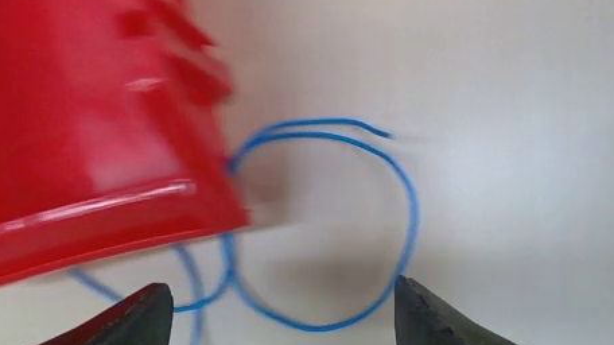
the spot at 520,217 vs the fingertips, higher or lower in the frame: Higher.
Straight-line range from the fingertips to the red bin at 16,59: 6.4 in.
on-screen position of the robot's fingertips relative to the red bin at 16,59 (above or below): Below.
